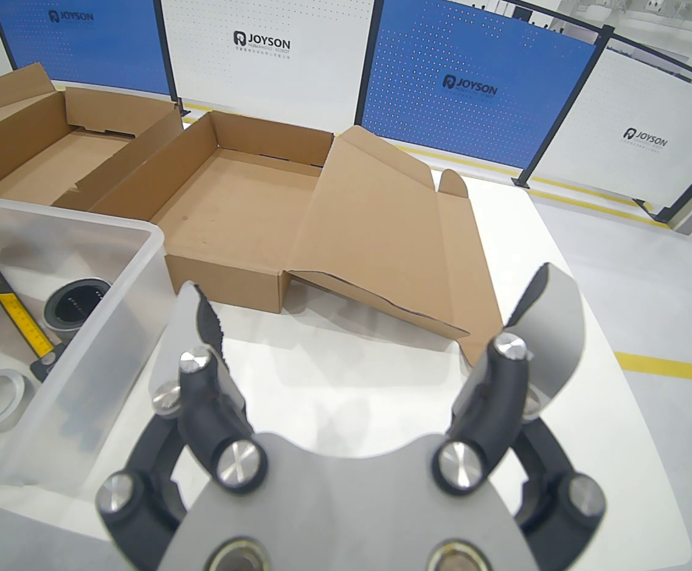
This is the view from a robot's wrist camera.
Where along the depth axis is the surface at <393, 95>, counting from the camera? [centimetres]
=> about 207.7cm
Would you say the surface at <374, 205> lies more than 80cm from where the camera is?
=> no
Would you say the surface at <193, 357> sits under 21cm away from the camera?
=> yes
The surface at <618, 152> is further than the surface at <430, 288> by how much? [centimetres]
=> about 171.5cm
What is the depth value of the surface at <449, 404>? [centimetres]
=> about 28.3cm
Say the depth of the surface at <39, 343>. [centimetres]
=> about 24.7cm
